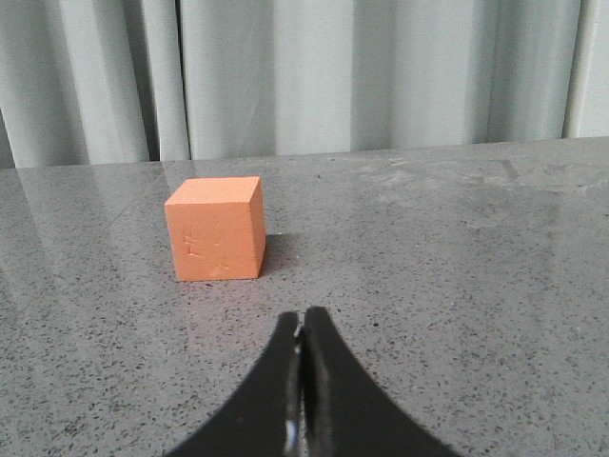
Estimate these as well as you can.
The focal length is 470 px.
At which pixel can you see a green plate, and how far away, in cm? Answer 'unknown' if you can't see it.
unknown
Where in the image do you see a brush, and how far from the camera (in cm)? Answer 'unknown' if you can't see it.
unknown
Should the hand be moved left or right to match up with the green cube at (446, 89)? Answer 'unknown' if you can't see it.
unknown
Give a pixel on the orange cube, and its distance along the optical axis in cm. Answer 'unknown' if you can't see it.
(214, 229), 33.1 centimeters
